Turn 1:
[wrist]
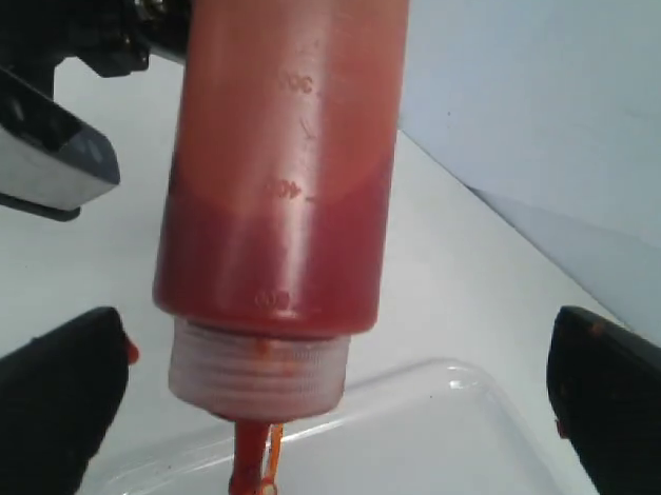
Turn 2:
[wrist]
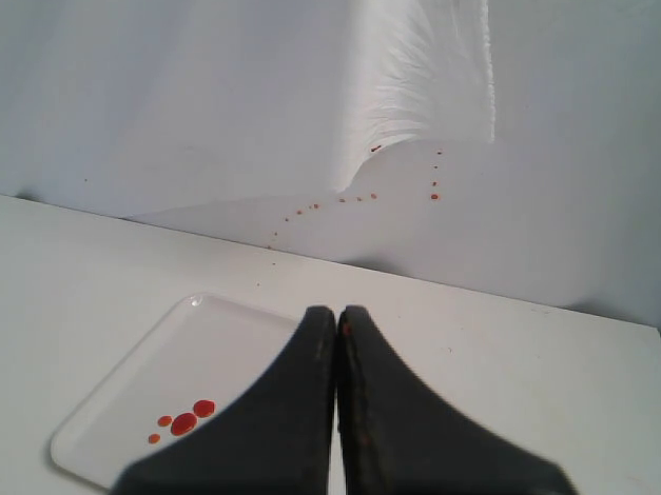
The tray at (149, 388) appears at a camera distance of 57 cm.
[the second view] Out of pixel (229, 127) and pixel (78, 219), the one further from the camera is pixel (78, 219).
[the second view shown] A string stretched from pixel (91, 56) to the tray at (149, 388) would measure 43 cm.
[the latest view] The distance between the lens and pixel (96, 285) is 71 cm.
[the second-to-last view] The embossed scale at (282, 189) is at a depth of 11 cm.
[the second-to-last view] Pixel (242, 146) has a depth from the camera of 11 cm.
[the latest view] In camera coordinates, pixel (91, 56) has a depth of 68 cm.
